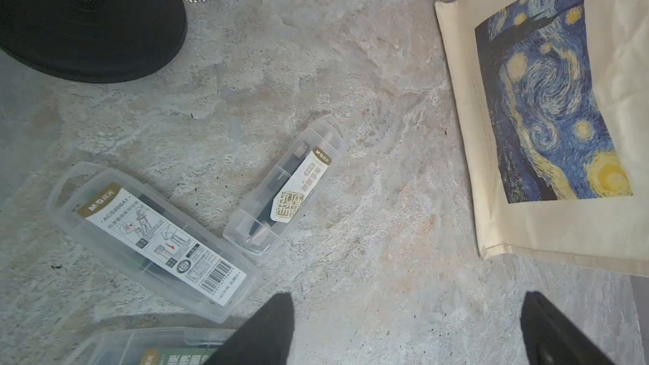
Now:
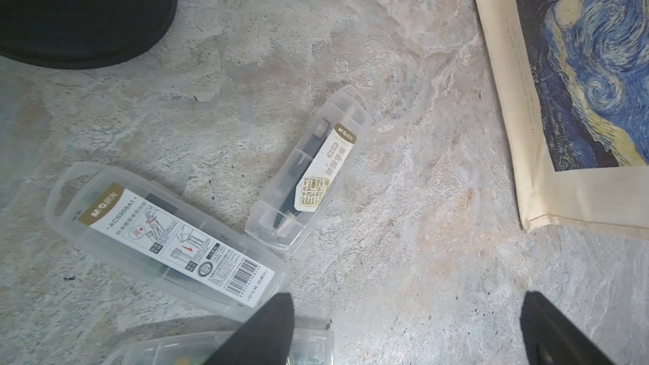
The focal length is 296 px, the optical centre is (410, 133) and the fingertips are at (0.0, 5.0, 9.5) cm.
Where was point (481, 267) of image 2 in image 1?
[440, 289]
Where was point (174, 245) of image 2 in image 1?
[158, 242]
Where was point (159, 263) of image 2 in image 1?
[143, 257]
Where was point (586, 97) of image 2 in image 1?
[531, 139]
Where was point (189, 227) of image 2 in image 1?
[174, 227]
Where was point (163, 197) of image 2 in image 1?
[153, 199]
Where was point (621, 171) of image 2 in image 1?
[559, 204]
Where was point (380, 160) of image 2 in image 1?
[351, 183]
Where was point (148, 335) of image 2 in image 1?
[121, 326]
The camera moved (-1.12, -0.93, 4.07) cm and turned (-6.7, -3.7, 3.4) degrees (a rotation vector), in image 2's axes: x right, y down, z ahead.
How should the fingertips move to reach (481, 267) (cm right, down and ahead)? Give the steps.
Same point in image 1: (440, 289)
Lens distortion: small, but non-square pixels can throw off triangulation
Estimated depth: about 32.0 cm
Right of the camera: about 7.8 cm
Down from the camera: about 13.6 cm
From the fingertips = (right, down, depth) - fingertips = (7.8, 13.6, 32.0) - (0.0, 5.0, 9.5) = (7.8, 8.6, 22.5) cm
Between the fingers? no
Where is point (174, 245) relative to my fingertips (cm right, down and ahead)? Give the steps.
Same point in image 1: (158, 242)
Lens distortion: small
Without the rotation = (158, 242) rotated by (6.7, 3.7, -3.4) degrees = (203, 213)
Disparity in y = 213 - 245 = -32 px
Pixels from centre = 213 - 133 = 80 px
Depth = (focal length * move down - pixels from centre * move ahead) / disparity = (296 * (-0.93) - 80 * 4.07) / (-32) = (-275.28 - 325.6) / (-32) = -600.88 / (-32) = 18.8 cm
Right of the camera: about -15.0 cm
Down from the camera: about 6.6 cm
From the fingertips = (right, down, depth) - fingertips = (-15.0, 6.6, 18.8) - (0.0, 5.0, 9.5) = (-15.0, 1.6, 9.3) cm
Between the fingers? no
